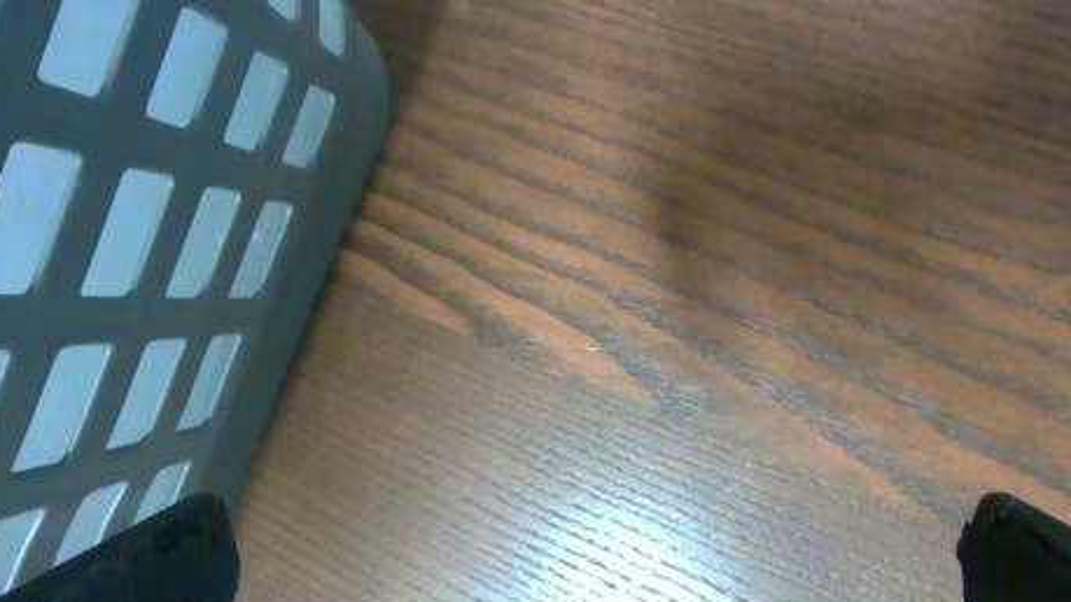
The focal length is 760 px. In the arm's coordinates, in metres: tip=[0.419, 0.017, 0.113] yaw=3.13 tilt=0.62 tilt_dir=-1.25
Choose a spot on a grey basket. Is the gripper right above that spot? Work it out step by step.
Grey basket: at (115, 85)
Going straight down, the gripper lands at: (685, 444)
Error right in the image ~ -0.085 m
Error up in the image ~ 0.069 m
Image right, in the arm's axes = (cos(yaw), sin(yaw)) = (cos(3.13), sin(3.13)) = (-1.000, 0.012)
Image up, in the arm's axes = (-sin(yaw), cos(yaw)) = (-0.012, -1.000)
Move = error right * image right + error up * image up = -0.085 * (-1.000, 0.012) + 0.069 * (-0.012, -1.000) = (0.084, -0.070) m
New position = tip + move = (0.419, 0.017) + (0.084, -0.070) = (0.503, -0.053) m
Distance to move = sqrt(0.084**2 + (-0.070)**2) = 0.109 m
Lined up (within 0.02 m)? 0.109 >= 0.02, so no
